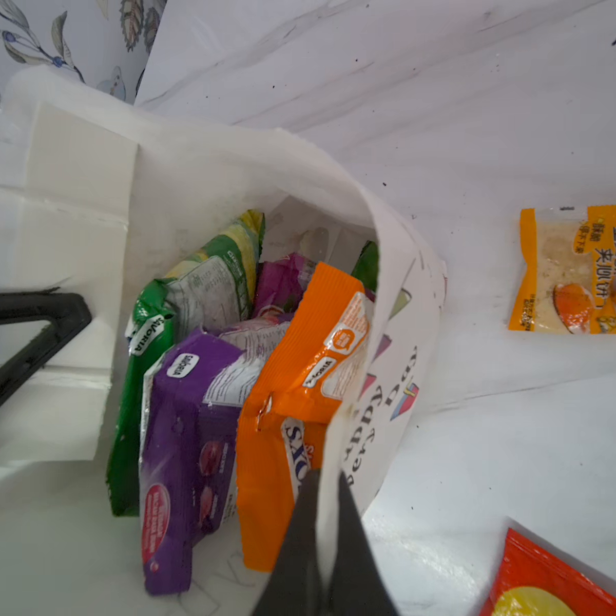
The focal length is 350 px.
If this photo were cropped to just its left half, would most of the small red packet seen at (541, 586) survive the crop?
no

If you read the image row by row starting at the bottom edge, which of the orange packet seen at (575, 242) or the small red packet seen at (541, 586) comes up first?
the small red packet

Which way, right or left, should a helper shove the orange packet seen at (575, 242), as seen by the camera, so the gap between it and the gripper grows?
right

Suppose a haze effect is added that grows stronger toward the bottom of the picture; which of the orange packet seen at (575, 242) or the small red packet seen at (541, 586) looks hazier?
the small red packet

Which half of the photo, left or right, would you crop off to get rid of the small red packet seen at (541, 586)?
right

